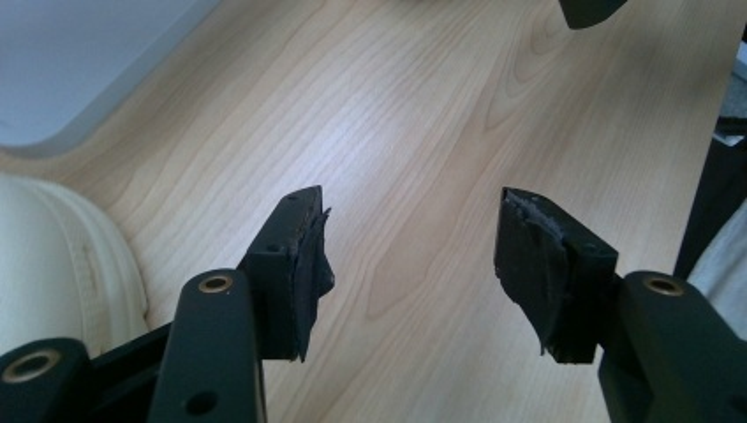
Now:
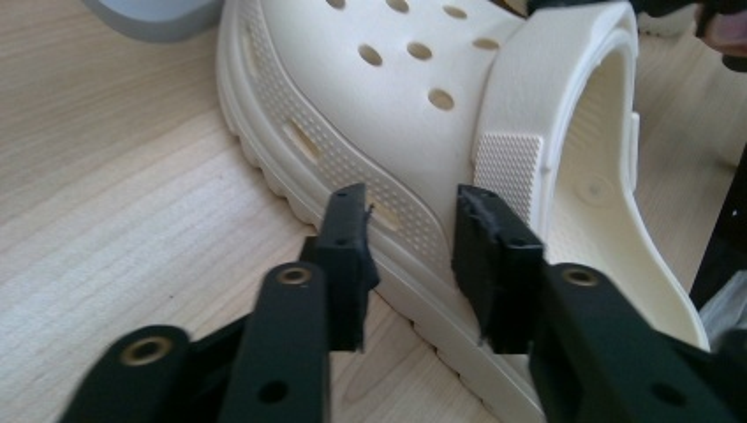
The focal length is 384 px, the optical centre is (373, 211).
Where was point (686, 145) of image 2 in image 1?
[658, 62]
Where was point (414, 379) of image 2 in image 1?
[360, 407]
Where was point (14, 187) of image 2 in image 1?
out of view
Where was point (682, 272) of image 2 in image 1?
[672, 209]
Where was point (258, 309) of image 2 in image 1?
on the gripper
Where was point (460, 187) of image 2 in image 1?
on the gripper
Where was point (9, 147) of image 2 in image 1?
out of view
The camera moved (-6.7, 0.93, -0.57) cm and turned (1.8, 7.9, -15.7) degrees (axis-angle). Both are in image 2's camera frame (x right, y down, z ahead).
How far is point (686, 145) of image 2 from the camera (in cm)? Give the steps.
Match in image 1: (658, 62)
Lens distortion: small
With the camera's turn undone = (658, 62) rotated by (-1.8, -7.9, 15.7) degrees = (606, 156)
Parallax in x = 606 − 686 = -80 px
Pixels from centre = 606 − 373 = 233 px
Depth = (focal length × move right − pixels from centre × move ahead) ÷ parallax = (384 × (-6.7) − 233 × (-0.57)) ÷ (-80) = (-2572.8 − (-132.81)) ÷ (-80) = -2439.99 ÷ (-80) = 30.5 cm
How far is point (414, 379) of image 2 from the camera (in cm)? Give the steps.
Match in image 1: (360, 407)
Lens distortion: small
With the camera's turn undone = (360, 407) rotated by (-1.8, -7.9, 15.7) degrees = (250, 409)
Parallax in x = 250 − 414 = -164 px
Pixels from centre = 250 − 373 = -123 px
Depth = (focal length × move right − pixels from centre × move ahead) ÷ parallax = (384 × (-6.7) − (-123) × (-0.57)) ÷ (-164) = (-2572.8 − 70.11) ÷ (-164) = -2642.91 ÷ (-164) = 16.1 cm
